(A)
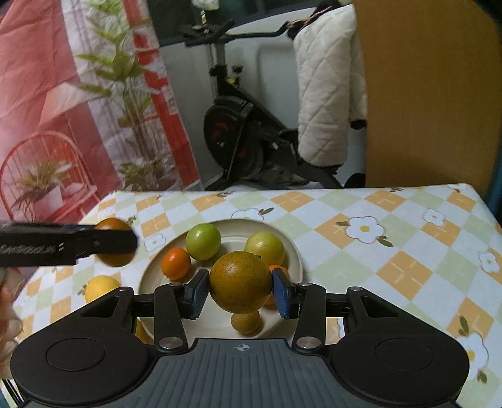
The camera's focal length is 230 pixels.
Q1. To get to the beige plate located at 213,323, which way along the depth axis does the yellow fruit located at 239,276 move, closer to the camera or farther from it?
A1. farther

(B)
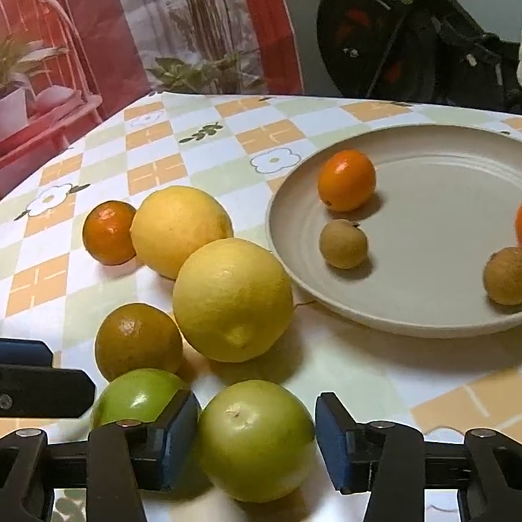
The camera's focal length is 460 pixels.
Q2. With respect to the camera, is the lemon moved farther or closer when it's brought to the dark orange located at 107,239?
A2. farther

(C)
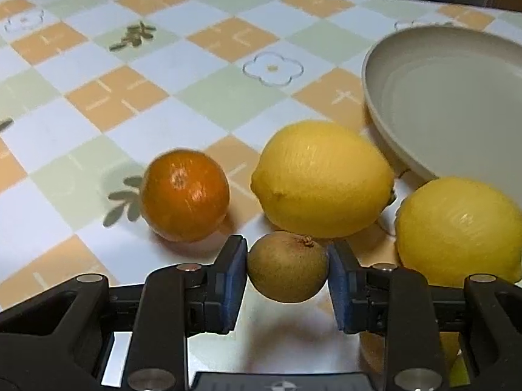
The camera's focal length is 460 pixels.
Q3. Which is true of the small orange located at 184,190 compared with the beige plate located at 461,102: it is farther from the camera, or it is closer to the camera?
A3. closer

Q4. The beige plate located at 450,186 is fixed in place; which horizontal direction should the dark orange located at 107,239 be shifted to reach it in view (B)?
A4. right

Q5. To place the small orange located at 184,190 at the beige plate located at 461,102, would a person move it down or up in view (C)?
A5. up

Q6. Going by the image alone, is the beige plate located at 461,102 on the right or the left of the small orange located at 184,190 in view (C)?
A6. right

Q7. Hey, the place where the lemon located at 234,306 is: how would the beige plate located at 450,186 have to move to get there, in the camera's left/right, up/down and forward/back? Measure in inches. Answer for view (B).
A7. left 5.4 in / down 3.0 in / back 3.4 in

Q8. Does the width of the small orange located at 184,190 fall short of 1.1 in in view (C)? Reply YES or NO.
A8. NO

